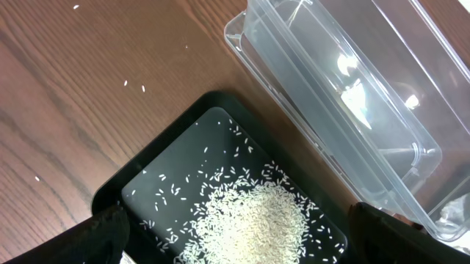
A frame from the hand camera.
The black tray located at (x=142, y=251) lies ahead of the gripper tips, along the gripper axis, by 10.7 centimeters.
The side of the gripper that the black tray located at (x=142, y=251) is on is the left.
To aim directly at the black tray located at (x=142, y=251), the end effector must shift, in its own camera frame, down.
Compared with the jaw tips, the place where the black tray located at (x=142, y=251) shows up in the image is lower.
